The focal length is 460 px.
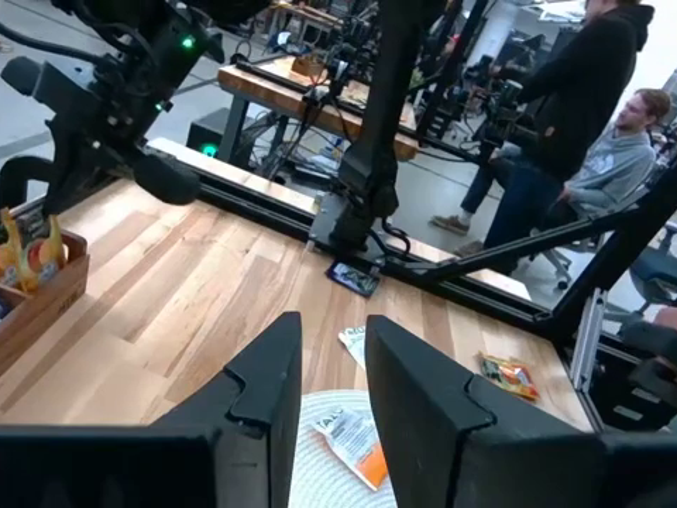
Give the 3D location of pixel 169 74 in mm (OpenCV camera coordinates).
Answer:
(-141, -150, 372)

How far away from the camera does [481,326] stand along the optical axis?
706 millimetres

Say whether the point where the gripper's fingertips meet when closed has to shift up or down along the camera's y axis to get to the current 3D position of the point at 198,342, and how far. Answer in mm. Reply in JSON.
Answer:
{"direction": "down", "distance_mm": 70}

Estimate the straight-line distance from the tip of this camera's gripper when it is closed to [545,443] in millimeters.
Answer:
67

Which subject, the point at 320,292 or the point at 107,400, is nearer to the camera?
the point at 107,400

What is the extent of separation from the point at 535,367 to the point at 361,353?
0.28 meters

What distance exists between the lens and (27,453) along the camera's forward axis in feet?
0.10

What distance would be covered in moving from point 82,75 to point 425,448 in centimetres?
38.1

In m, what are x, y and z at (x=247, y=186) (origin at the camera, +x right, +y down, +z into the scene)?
(-0.161, -0.117, 0.793)

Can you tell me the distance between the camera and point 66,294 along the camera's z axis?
0.41 metres

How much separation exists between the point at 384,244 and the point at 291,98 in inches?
39.58

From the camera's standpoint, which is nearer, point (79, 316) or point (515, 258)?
point (79, 316)

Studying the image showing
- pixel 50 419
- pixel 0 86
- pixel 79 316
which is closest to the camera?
pixel 50 419

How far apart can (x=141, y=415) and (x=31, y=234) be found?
20.3 cm

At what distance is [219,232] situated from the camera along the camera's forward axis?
65.1 centimetres

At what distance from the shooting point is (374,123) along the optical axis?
630 mm

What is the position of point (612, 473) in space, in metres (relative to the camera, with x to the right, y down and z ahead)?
(0.022, 0.017, 0.038)

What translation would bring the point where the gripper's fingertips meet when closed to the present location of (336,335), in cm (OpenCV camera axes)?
(-0.5, 7.8, 44.6)

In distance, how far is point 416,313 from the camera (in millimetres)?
666

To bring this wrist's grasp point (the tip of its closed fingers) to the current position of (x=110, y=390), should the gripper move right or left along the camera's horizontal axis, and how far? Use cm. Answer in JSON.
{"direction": "left", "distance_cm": 19.4}

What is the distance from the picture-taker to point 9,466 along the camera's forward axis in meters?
0.03

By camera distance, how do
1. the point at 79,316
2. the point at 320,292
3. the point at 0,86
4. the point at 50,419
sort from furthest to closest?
the point at 0,86
the point at 320,292
the point at 79,316
the point at 50,419

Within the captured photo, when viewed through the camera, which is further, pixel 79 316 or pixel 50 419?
pixel 79 316

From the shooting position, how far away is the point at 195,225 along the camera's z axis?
64.4cm

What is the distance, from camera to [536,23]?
11.919ft

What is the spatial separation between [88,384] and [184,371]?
8.3cm

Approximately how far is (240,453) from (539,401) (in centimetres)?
64.2
